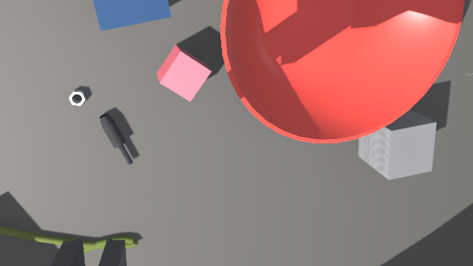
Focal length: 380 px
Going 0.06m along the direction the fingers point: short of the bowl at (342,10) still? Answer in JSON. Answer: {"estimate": true}
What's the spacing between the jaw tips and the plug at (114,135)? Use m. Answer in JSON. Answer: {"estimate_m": 0.115}
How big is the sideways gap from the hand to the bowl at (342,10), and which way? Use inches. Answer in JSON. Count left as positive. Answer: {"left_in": -6.0}
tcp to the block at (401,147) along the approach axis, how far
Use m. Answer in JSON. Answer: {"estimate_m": 0.118}
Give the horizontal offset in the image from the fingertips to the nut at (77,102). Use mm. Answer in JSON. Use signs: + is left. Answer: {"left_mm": 38}
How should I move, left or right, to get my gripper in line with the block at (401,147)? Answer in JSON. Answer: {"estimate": "right"}
